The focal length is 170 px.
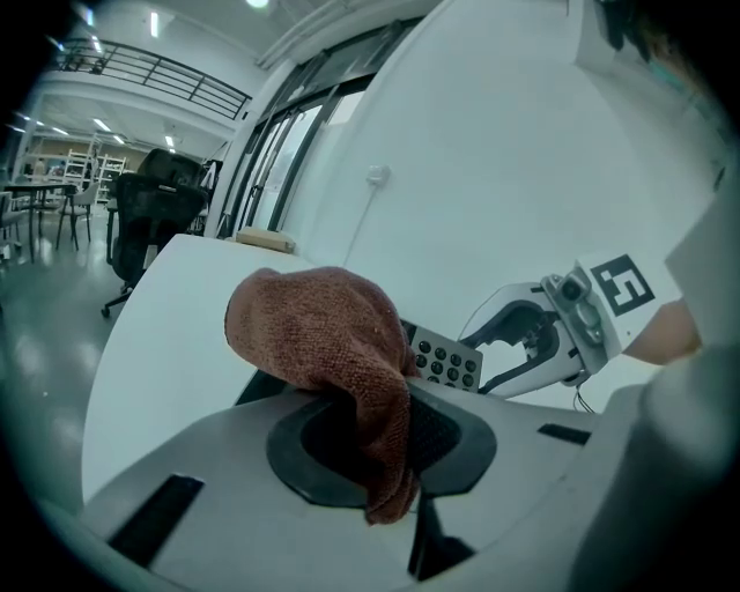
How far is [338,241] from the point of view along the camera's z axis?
80.9cm

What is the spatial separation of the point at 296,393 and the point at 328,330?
36 mm

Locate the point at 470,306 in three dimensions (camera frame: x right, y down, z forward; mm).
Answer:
(317, 42, 523)

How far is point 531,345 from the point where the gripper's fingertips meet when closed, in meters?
0.190

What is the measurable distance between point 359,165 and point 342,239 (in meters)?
0.398

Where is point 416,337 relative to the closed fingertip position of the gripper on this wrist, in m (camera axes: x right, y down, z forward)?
(0.028, -0.019, 0.026)

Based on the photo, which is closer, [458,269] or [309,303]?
[309,303]

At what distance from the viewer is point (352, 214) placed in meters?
0.772

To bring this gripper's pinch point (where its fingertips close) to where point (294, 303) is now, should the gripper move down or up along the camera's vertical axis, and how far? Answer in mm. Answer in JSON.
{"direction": "up", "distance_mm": 49}

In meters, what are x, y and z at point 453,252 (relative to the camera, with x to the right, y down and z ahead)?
(0.278, -0.141, 0.556)

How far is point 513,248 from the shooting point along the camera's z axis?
455 millimetres

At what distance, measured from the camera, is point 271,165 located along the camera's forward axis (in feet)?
5.982

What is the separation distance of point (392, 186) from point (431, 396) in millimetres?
787

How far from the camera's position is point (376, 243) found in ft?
2.322

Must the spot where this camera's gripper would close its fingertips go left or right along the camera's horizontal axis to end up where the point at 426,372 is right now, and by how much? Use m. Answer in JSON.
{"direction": "right", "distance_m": 0.035}

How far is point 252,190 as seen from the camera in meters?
1.924

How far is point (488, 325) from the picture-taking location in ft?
0.482

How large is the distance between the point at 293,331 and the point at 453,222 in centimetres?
63.7

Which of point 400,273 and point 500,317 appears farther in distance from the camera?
point 400,273

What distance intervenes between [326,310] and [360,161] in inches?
37.81

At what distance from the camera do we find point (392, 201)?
67.4cm

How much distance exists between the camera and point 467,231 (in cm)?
53.0

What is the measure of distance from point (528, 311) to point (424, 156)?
2.454 ft

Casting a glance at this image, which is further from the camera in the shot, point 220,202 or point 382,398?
point 220,202

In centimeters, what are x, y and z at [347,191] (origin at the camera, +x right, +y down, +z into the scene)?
(-12.3, -51.0, 78.9)

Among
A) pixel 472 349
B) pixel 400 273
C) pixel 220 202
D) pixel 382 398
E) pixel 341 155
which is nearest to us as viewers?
pixel 382 398

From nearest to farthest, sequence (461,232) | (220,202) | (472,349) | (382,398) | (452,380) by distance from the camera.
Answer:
(382,398) → (452,380) → (472,349) → (461,232) → (220,202)
